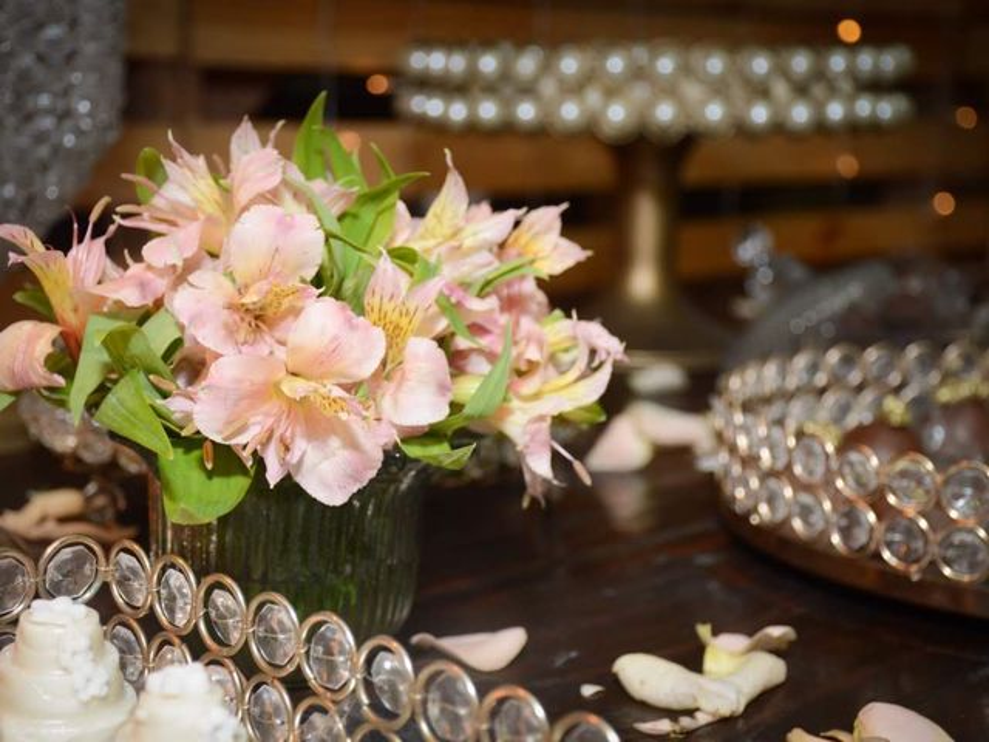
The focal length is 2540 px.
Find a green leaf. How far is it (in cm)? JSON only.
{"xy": [91, 362], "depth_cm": 84.9}
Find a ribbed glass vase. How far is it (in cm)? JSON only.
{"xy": [314, 544], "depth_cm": 89.1}
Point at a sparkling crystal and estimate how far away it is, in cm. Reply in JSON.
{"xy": [331, 656], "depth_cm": 79.8}
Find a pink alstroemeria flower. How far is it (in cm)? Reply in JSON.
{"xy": [303, 404], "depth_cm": 83.0}
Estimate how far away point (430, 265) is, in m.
0.877
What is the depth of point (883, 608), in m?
1.024
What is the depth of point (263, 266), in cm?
83.0
